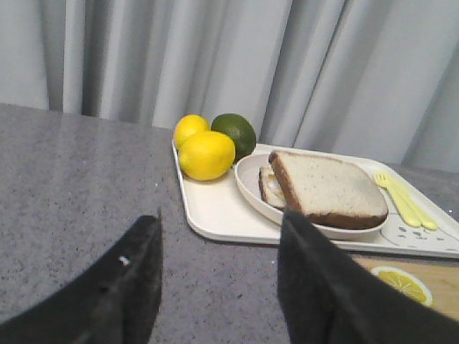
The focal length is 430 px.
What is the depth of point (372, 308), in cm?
7.1
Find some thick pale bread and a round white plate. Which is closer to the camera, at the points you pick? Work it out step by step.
Thick pale bread: pixel (328, 189), depth ≈ 51.4 cm
Round white plate: pixel (247, 170), depth ≈ 60.1 cm
Comparison: 51.4 < 60.1
Closer to the camera: thick pale bread
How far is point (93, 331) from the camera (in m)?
0.065
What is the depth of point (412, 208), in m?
0.614
